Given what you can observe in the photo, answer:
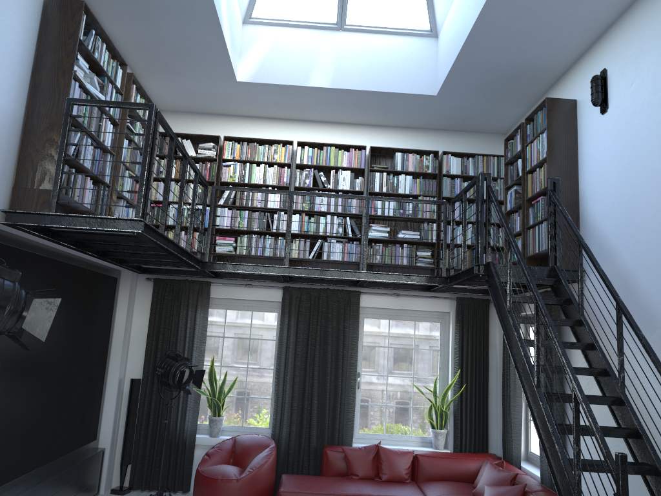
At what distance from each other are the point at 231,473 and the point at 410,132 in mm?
4528

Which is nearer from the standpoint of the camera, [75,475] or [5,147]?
[5,147]

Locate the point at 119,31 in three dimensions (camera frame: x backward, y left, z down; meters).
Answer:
(-5.42, 2.00, -1.83)

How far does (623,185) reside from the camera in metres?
4.46

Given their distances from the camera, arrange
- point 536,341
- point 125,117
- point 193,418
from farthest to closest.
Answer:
point 193,418 > point 125,117 > point 536,341

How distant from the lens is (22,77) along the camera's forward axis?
400 centimetres

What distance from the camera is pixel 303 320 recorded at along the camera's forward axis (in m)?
6.79

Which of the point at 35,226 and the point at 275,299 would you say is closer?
the point at 35,226

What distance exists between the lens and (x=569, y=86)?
220 inches

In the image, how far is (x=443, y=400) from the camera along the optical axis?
6.63 meters

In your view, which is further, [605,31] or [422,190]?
[422,190]

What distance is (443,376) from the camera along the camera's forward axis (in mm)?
6936

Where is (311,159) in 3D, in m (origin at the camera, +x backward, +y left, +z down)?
(-7.00, 0.23, -0.81)

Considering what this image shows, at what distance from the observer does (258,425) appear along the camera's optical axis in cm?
678

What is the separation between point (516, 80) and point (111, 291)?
16.2 ft

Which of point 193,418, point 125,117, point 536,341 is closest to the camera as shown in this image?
point 536,341

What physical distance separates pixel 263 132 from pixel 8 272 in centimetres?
495

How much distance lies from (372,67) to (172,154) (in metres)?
2.79

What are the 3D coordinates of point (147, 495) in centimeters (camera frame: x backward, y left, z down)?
(-625, 200, 295)

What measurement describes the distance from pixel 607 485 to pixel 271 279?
158 inches

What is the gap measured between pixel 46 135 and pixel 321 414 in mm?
4259

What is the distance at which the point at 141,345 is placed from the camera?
6.77 m

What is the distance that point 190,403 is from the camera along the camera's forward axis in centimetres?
660
